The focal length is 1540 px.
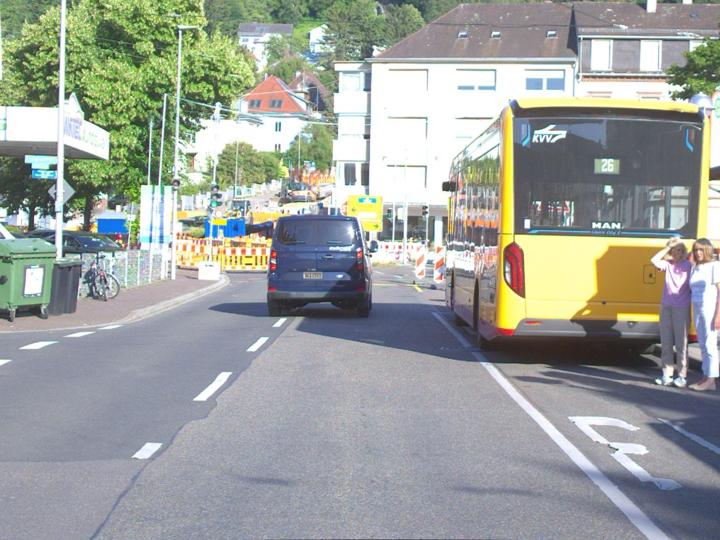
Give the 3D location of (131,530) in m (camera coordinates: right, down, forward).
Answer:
(-1.23, 1.38, 8.27)

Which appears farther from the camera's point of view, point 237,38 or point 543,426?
point 237,38

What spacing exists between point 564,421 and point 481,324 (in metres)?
9.52

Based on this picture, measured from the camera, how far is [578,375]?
1798cm

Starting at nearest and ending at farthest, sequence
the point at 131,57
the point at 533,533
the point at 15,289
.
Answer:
the point at 533,533 → the point at 15,289 → the point at 131,57

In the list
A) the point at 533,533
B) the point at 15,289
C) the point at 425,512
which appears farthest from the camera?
the point at 15,289

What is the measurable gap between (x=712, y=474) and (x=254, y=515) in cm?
354

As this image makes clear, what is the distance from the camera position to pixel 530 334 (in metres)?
18.4

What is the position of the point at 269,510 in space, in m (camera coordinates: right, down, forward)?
(-0.52, 1.39, 8.93)

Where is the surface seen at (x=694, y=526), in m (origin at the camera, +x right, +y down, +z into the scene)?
(1.88, 1.43, 8.66)

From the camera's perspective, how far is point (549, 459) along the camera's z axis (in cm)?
1107

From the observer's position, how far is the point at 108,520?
27.9 feet

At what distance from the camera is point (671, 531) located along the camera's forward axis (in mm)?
8459

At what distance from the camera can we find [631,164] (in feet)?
60.1

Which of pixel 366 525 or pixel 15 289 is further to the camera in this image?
pixel 15 289

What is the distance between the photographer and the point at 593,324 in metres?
18.0

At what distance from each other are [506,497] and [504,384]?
23.5ft

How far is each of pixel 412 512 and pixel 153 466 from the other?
239 cm

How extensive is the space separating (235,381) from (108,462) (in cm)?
575

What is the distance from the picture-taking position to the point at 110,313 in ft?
98.3

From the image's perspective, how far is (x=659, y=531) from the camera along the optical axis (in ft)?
27.5

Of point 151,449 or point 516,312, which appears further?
point 516,312

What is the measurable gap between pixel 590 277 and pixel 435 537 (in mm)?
10494
